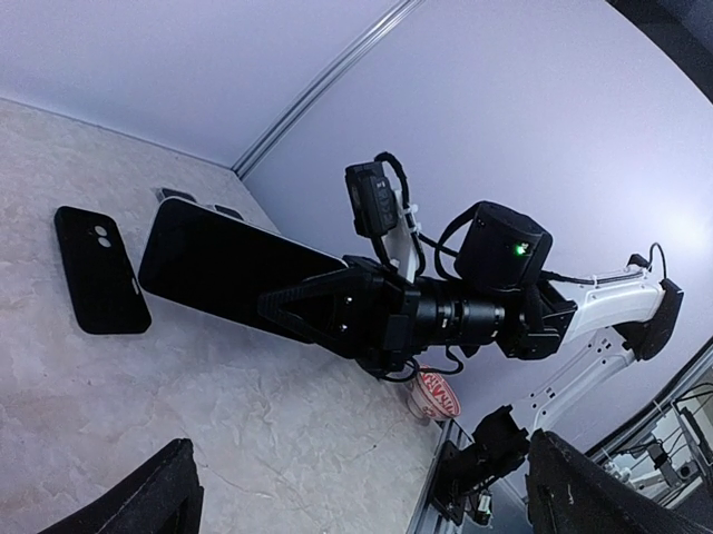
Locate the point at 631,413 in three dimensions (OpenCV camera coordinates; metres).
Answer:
(0.566, 0.301, 0.640)

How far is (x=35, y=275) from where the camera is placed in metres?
0.255

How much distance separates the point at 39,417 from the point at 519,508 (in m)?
0.821

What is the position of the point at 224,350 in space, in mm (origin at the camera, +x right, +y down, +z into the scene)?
(-144, 90, 403)

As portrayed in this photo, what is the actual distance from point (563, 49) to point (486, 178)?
0.352m

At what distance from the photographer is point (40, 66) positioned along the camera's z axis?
0.358 meters

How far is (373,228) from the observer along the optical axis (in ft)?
0.911

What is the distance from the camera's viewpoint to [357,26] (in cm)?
76.4

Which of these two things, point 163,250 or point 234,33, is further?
point 234,33

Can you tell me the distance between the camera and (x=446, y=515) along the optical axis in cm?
46.2

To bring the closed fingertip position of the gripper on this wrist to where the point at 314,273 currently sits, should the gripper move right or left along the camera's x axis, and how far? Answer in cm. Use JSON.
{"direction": "left", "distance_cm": 3.3}

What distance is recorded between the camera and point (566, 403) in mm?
484

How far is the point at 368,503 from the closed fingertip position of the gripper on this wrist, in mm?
361

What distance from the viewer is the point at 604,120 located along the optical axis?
25.78 inches

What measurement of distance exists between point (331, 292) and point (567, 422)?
0.679 metres

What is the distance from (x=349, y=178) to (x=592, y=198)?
61.7cm

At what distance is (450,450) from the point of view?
0.628 meters

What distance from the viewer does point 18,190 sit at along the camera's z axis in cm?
28.7

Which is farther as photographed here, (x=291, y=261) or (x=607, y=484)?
(x=291, y=261)

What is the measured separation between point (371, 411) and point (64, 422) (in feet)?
1.400

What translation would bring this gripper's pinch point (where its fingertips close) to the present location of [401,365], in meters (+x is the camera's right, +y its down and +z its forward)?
(0.031, 0.021, 0.187)

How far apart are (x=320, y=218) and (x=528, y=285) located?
0.608m

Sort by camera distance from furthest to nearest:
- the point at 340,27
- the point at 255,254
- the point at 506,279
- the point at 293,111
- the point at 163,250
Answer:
1. the point at 293,111
2. the point at 340,27
3. the point at 506,279
4. the point at 255,254
5. the point at 163,250

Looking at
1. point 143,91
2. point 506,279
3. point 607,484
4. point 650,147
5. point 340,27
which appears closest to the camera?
point 607,484

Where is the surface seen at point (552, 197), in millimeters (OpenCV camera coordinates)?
(381, -138, 700)

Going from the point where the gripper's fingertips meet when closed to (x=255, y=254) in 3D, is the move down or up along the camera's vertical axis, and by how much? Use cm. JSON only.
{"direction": "up", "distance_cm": 6.1}

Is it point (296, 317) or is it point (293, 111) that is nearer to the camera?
point (296, 317)
